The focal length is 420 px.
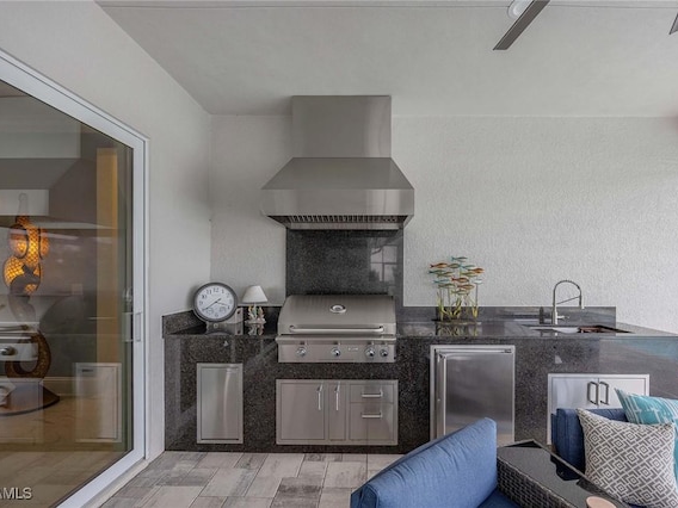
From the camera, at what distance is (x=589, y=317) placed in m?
3.56

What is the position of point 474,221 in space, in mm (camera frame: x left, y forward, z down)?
(-1168, 3634, -283)

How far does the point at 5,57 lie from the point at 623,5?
2763 mm

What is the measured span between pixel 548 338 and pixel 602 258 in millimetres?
1247

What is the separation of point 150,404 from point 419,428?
5.89 ft

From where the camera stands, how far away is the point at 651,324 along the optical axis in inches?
141

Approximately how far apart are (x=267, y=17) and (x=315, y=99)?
1.00m

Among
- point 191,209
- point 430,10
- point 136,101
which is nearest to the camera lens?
point 430,10

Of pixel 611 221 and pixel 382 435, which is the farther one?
pixel 611 221

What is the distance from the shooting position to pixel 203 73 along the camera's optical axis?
112 inches

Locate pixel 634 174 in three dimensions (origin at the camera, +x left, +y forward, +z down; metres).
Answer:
(-2.52, 3.62, -0.68)

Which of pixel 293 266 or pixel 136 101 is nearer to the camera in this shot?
pixel 136 101

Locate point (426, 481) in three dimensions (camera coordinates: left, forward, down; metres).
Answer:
(-0.28, 1.33, 0.72)

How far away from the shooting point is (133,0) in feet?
6.68

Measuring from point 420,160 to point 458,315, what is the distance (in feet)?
4.50

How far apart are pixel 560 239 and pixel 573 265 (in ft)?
0.82

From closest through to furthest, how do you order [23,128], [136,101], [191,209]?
[23,128], [136,101], [191,209]

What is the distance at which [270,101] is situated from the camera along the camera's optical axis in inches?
131

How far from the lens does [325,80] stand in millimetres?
2897

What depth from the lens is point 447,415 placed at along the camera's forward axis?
2814mm

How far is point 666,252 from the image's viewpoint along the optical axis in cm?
360

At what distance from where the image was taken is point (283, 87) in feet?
9.97

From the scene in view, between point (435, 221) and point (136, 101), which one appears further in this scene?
point (435, 221)
